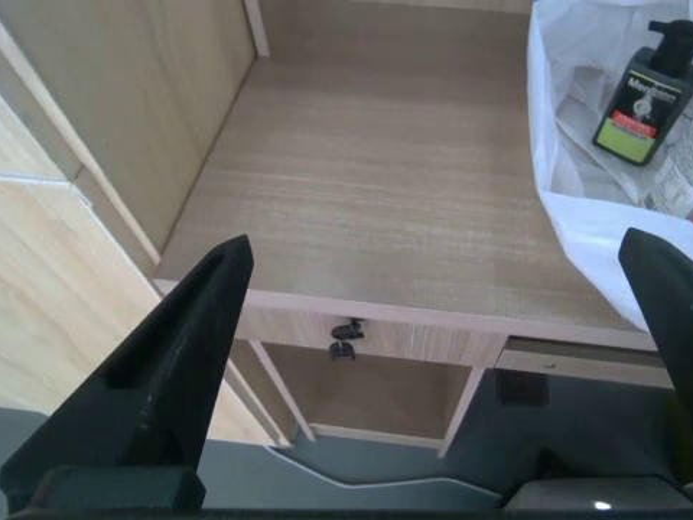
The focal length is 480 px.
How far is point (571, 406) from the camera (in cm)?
107.4
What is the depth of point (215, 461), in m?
1.014
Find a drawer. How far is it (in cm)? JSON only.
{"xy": [573, 360], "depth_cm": 48.7}
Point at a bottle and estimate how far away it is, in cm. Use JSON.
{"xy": [660, 80], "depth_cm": 42.0}
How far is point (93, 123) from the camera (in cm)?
32.0
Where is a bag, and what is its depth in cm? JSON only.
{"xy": [586, 35], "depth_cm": 49.1}
